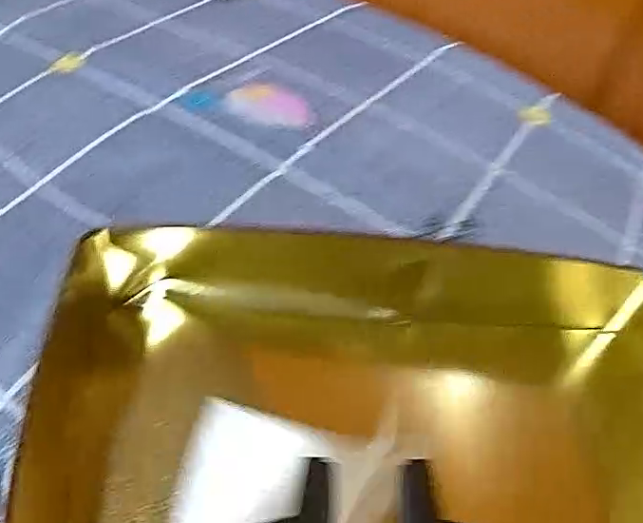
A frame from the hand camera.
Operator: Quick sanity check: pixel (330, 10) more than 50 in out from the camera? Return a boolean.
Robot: false
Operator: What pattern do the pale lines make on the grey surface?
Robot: The pale lines cross each other to form a grid of checks.
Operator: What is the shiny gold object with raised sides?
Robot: A gold tray or open box
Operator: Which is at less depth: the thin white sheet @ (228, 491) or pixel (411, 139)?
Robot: It's the thin white sheet @ (228, 491).
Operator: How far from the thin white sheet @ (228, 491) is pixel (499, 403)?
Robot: Somewhere around 5.2 in.
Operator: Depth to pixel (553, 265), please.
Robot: 10.3 in from the camera.
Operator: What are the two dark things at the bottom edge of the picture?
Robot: The gripper's fingers
